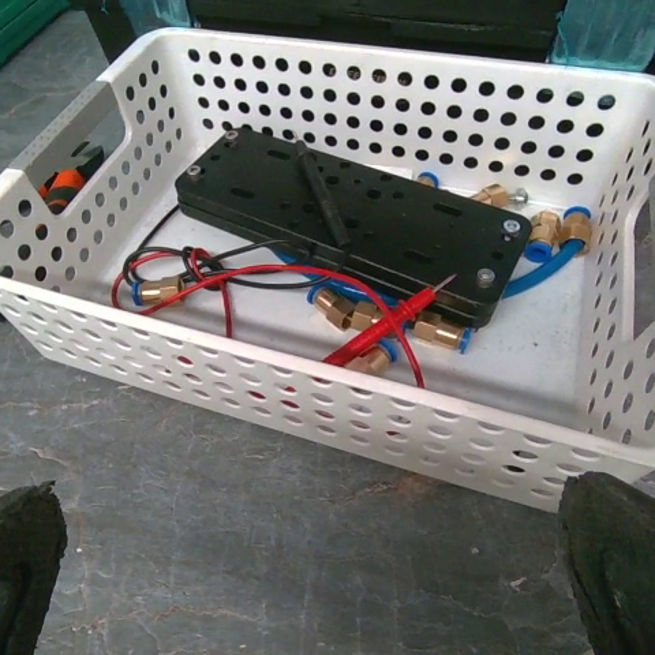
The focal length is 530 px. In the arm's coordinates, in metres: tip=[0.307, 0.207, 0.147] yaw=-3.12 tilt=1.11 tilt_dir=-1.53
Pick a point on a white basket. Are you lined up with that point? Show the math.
White basket: pixel (557, 395)
Going straight down, the gripper lands at: (317, 621)
Gap right in the image ≈ 0.116 m
Gap up in the image ≈ 0.093 m
Image right, in the arm's axes = (cos(yaw), sin(yaw)) = (cos(-3.12), sin(-3.12)) = (-1.000, -0.022)
Image up, in the arm's axes = (-sin(yaw), cos(yaw)) = (0.022, -1.000)
Move = gap right × image right + gap up × image up = 0.116 × (-1.000, -0.022) + 0.093 × (0.022, -1.000) = (-0.114, -0.096) m
New position = tip + move = (0.307, 0.207) + (-0.114, -0.096) = (0.193, 0.111) m
Length of the move = √((-0.114)² + (-0.096)²) = 0.149 m
Lined up (within 0.02 m)? 0.149 ≥ 0.02, so no
